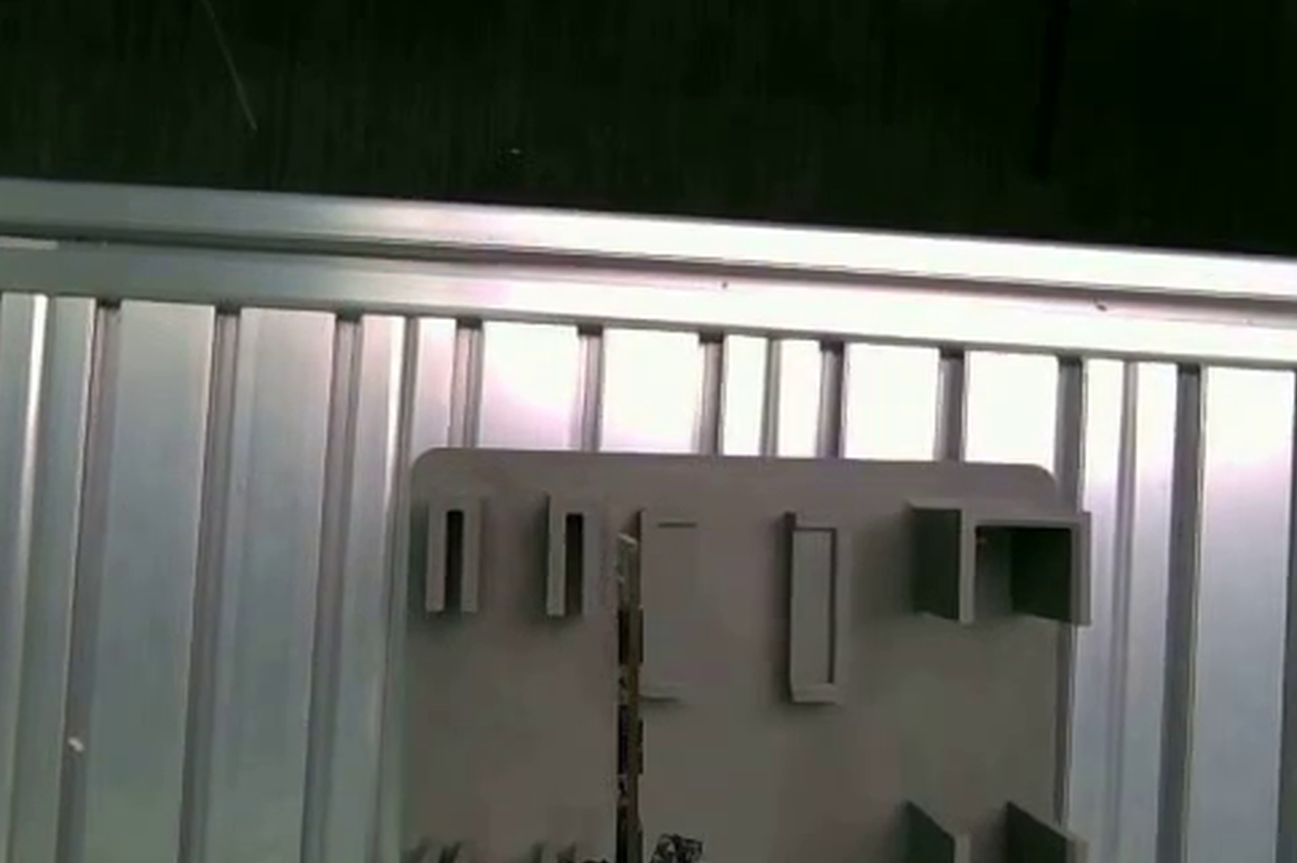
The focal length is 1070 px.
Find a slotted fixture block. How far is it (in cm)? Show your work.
Pixel: (960, 580)
Endpoints: (912, 562), (1086, 562)
Size in the image = 1086 − 912 = 174 px
Physical size ≈ 5.0 cm
Depth = focal length × physical size / size in the image = 1070 × 5.0 / 174 = 30.7 cm
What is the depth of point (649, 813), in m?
0.34
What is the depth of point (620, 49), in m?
1.15
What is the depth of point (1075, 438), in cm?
34.8
